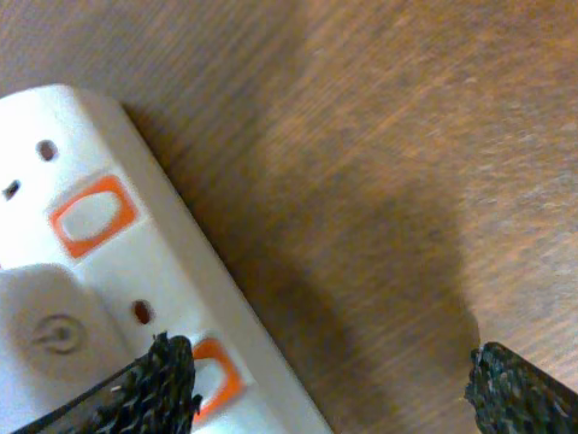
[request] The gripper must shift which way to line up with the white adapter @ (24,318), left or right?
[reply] Left
